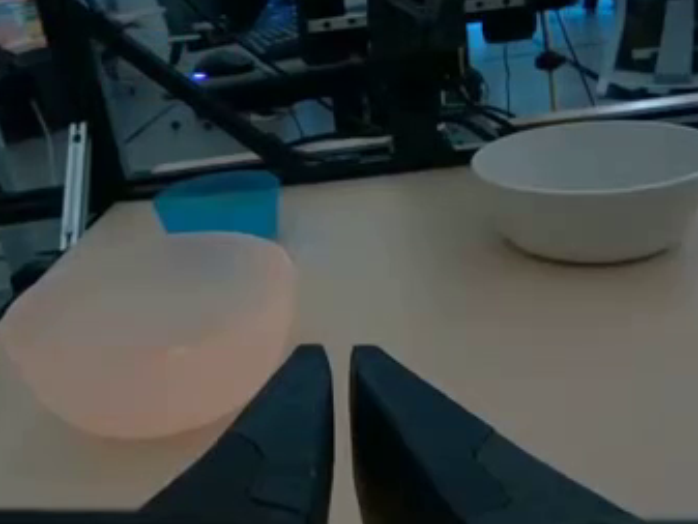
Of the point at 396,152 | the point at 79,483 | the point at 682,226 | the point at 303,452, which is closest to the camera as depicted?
the point at 303,452

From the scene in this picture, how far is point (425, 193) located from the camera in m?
0.658

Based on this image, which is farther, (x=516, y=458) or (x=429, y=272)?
(x=429, y=272)

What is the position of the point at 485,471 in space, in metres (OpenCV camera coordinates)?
(0.013, 0.021, 0.068)

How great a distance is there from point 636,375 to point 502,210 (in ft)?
0.545

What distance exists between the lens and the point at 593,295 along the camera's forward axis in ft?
1.467

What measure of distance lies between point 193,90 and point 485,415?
50.8 centimetres

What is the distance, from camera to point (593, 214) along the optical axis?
1.489ft

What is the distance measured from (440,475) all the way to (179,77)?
71.4 centimetres

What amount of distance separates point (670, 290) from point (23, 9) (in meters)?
2.124

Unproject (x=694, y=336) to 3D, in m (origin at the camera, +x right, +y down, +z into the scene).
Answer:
(0.190, 0.041, 0.395)

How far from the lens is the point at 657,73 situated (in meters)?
2.270

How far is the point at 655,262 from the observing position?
0.477 m

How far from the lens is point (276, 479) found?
0.063 metres

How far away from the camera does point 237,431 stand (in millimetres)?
73

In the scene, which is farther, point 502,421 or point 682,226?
point 682,226

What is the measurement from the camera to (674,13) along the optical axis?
224.4cm

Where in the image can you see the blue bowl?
[220, 206]
